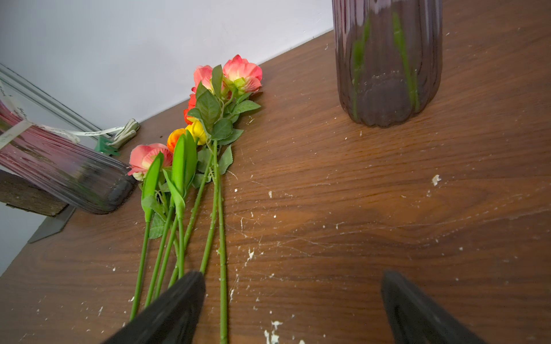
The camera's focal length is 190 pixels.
Input: my fingertips and the thin green leafy rose stem at (146,234): how far apart? I need it in cm. Tell me briefly.
Output: approx 29 centimetres
